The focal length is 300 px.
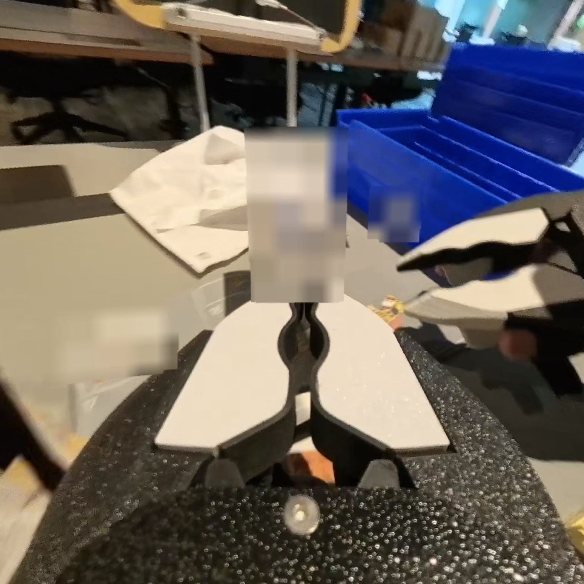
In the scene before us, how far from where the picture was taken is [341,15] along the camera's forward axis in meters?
0.466

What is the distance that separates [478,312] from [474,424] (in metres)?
0.122

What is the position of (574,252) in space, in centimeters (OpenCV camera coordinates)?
(16.6, -2.2, 17.1)

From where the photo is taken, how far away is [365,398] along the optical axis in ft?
0.233

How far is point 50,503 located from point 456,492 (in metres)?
0.073

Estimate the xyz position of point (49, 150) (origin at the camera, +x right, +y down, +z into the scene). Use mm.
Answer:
(-318, -183, 430)

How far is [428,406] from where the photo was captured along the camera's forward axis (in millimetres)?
68

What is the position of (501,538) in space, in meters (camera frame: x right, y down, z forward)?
(0.034, 0.041, 0.046)

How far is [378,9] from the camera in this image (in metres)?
2.279

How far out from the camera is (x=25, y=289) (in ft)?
0.851

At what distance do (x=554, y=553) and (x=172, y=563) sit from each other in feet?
0.193

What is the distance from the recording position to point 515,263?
0.194 meters

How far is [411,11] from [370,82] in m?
0.633

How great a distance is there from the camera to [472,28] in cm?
508.1

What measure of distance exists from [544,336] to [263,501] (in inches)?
7.26

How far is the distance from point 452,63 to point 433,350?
2.082ft

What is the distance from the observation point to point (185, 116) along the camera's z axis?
6.422 feet

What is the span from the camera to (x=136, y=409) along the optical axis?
7.1 centimetres
